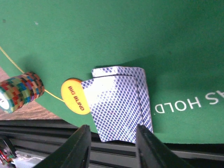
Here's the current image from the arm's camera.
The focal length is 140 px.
[request] Do you need to move left to be aligned with the orange BIG BLIND disc at 72,97? Reply YES or NO.
[reply] YES
[request] Give me the depth of the orange BIG BLIND disc at 72,97.
[reply] about 6.8 inches
